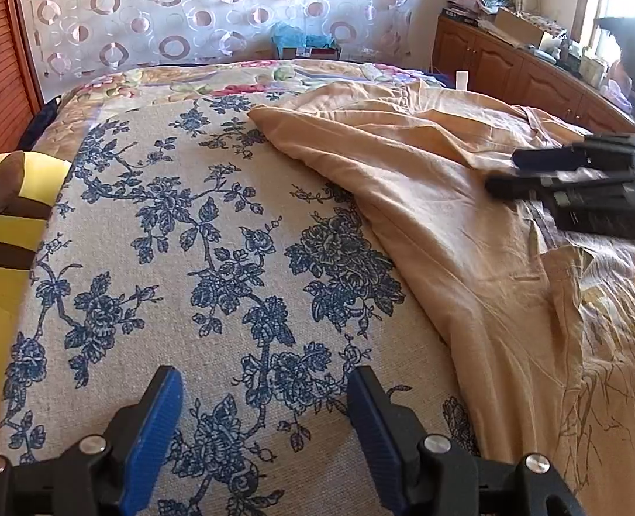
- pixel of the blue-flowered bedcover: (211, 255)
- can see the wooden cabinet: yes
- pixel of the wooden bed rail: not in the image
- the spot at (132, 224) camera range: 16.7 cm
